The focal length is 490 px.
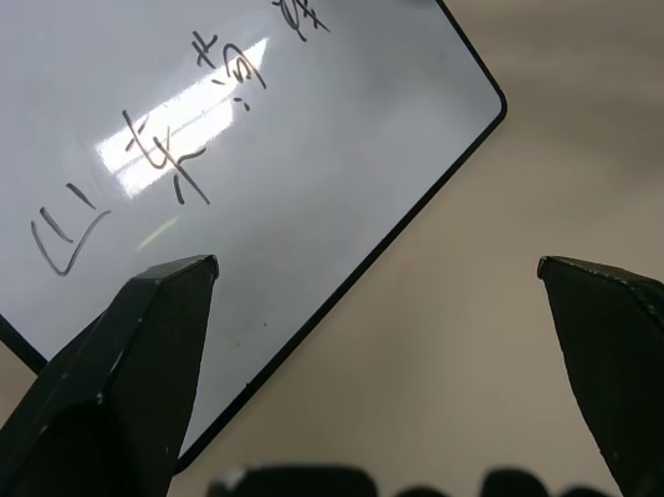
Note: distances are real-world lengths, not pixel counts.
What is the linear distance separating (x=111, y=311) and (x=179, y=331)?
0.014 meters

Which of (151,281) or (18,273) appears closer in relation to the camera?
(151,281)

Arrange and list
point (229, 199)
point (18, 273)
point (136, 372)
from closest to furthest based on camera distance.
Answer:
point (136, 372) < point (18, 273) < point (229, 199)

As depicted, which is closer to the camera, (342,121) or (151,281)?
(151,281)

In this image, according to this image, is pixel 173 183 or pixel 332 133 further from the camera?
pixel 332 133

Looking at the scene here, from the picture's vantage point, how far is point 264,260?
0.223 metres

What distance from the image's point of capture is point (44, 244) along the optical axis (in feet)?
0.601

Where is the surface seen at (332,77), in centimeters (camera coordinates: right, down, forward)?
(0.0, -8.9, 25.4)

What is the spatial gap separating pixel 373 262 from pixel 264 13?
13.7 centimetres

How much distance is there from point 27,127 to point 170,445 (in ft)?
0.526

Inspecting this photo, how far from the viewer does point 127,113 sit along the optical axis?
0.203 metres

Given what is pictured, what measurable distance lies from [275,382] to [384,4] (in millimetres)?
217

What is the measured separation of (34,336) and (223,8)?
0.541 feet

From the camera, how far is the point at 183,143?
0.697 ft

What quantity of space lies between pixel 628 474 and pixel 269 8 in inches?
9.50

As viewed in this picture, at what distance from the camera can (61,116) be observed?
7.52 inches

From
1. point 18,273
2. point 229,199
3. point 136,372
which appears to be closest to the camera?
point 136,372

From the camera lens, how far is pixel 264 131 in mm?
231

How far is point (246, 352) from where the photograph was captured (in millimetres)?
214

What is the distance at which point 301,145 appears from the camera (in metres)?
0.240

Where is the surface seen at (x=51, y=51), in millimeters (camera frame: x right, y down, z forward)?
(-111, -78, 192)

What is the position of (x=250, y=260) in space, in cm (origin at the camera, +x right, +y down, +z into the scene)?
(-3.6, 0.5, 22.0)

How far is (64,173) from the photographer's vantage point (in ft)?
0.620
